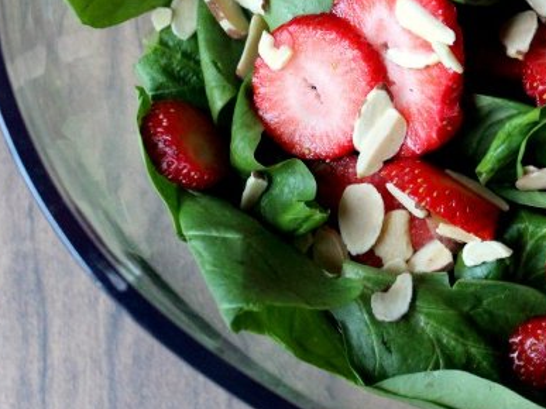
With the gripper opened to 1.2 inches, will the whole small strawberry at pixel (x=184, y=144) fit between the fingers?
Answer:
Yes
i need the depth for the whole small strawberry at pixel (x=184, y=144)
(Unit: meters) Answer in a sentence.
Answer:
In camera coordinates, the whole small strawberry at pixel (x=184, y=144) has a depth of 0.393 meters.
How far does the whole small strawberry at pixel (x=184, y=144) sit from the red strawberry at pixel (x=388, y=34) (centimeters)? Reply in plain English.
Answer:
Straight-line distance, the red strawberry at pixel (x=388, y=34) to the whole small strawberry at pixel (x=184, y=144): 5.1 centimeters.
